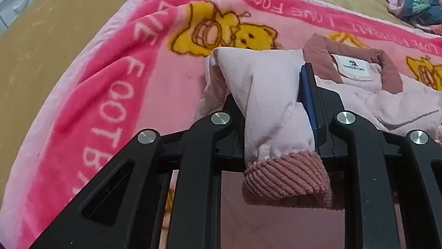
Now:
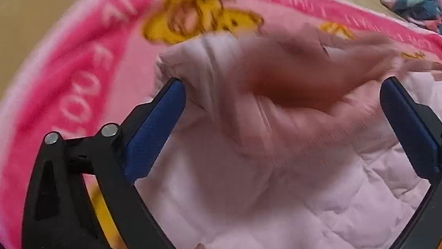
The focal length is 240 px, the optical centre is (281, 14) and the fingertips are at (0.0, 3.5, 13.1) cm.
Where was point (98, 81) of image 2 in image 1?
[132, 88]
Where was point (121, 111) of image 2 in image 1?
[154, 112]
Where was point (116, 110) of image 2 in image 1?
[150, 112]
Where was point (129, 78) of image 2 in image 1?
[161, 84]
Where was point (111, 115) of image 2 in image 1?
[146, 116]
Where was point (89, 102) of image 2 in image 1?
[125, 106]
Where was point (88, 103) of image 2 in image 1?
[124, 107]
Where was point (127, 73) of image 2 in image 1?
[159, 80]
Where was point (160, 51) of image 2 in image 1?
[188, 60]
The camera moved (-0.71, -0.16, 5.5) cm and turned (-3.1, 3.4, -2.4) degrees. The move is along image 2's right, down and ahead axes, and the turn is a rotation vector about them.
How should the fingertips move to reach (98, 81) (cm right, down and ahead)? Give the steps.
In image 1: (132, 88)
Lens distortion: too large to triangulate
Depth by eye ≈ 23.6 cm
Right of the camera ≈ -23.8 cm
Down from the camera ≈ 8.7 cm
Offset = (right, down, depth) − fingertips = (-23.8, 8.7, 23.6) − (0.0, 3.5, 13.1) = (-23.8, 5.2, 10.5) cm
If I closed now, would that point be between the fingertips? no
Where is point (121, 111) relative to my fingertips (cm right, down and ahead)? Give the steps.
In image 1: (154, 112)
Lens distortion: too large to triangulate
Depth by eye ≈ 22.6 cm
Right of the camera ≈ -19.4 cm
Down from the camera ≈ 11.7 cm
Offset = (right, down, depth) − fingertips = (-19.4, 11.7, 22.6) − (0.0, 3.5, 13.1) = (-19.4, 8.2, 9.5) cm
If I closed now, would that point be between the fingertips? no
